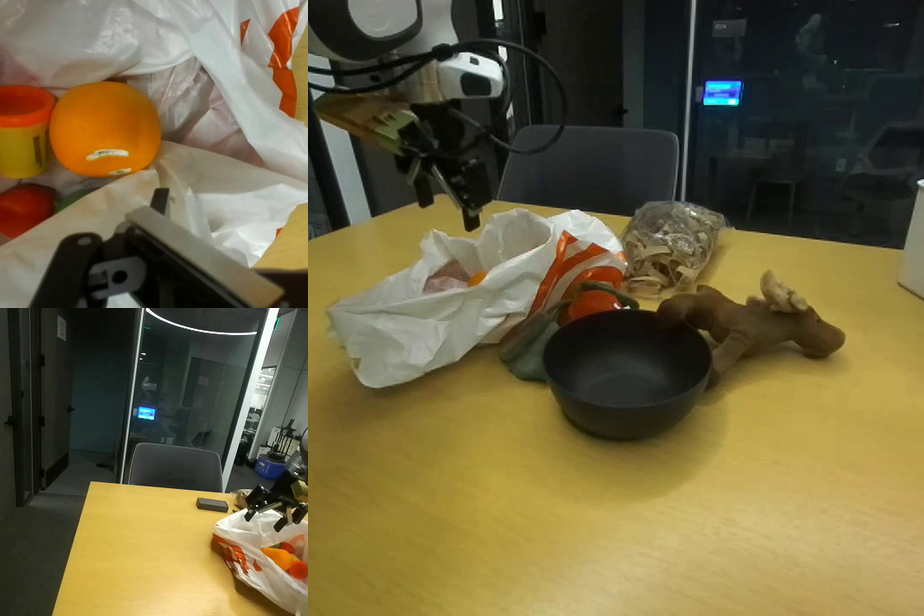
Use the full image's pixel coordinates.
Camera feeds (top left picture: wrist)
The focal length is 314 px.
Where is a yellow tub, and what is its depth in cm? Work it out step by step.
Location: (17, 148)
Endpoints: (2, 176), (15, 85)
Apparent size = √((15 − 2)² + (176 − 85)²) = 92 px
True size ≈ 6.7 cm
Distance from the camera = focal length × true size / apparent size = 314 × 6.7 / 92 = 22.9 cm
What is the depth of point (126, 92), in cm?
21.1
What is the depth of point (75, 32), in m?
0.207
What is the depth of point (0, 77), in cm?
22.3
